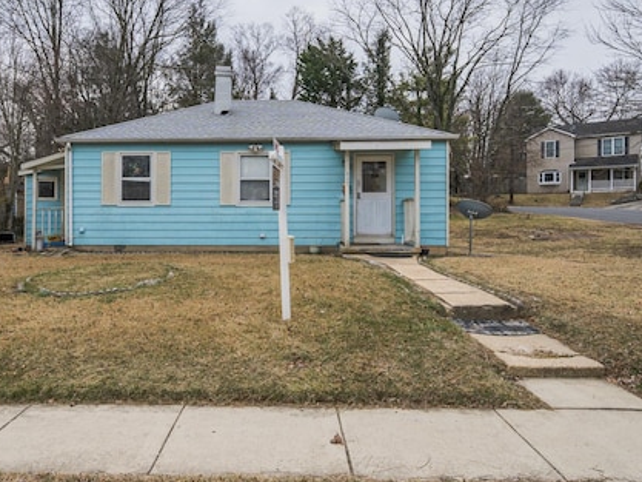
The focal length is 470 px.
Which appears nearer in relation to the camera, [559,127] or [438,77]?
[438,77]

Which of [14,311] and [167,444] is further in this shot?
[14,311]

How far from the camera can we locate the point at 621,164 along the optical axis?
43.0m

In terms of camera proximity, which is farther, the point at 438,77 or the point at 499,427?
the point at 438,77

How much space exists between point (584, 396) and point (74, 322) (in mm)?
4849

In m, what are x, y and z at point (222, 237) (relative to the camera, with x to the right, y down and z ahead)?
(-2.44, -0.08, 11.24)

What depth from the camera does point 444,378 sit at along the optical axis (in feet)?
12.9

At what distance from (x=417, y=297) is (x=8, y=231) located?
1463 cm

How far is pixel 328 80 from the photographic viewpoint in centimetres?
2906

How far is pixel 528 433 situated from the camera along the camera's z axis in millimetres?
3206

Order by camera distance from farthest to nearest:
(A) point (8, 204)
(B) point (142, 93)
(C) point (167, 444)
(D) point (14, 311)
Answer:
(B) point (142, 93) → (A) point (8, 204) → (D) point (14, 311) → (C) point (167, 444)

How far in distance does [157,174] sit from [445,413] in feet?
30.7

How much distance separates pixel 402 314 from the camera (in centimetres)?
553

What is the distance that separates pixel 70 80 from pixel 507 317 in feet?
61.1

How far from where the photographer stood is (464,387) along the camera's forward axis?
3.80m

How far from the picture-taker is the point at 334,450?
2847 mm

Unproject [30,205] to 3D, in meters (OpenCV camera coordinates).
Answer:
(-7.99, -0.97, 12.05)

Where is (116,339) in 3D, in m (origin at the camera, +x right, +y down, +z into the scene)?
(-2.02, 0.97, 4.47)

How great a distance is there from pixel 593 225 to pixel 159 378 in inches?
780

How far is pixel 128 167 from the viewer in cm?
1100

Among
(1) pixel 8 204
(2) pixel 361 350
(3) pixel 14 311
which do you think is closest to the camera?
(2) pixel 361 350

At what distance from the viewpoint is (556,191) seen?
4734cm

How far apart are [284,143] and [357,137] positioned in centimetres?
176
